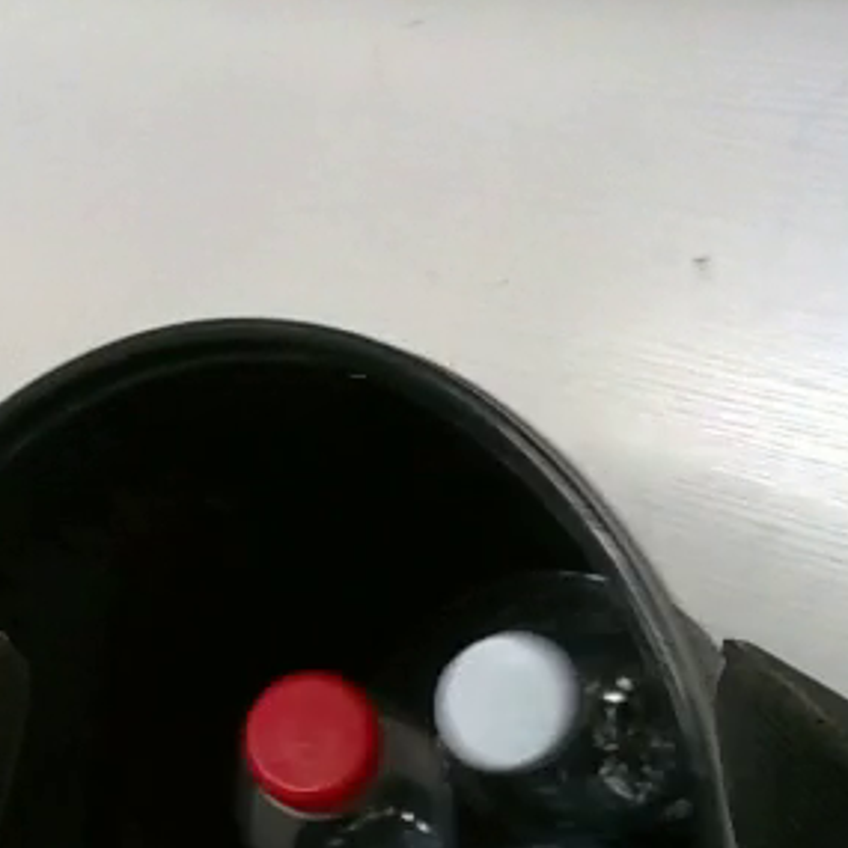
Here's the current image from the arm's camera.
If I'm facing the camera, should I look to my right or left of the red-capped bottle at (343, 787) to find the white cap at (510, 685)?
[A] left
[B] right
A
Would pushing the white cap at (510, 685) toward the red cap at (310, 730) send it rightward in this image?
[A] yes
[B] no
B
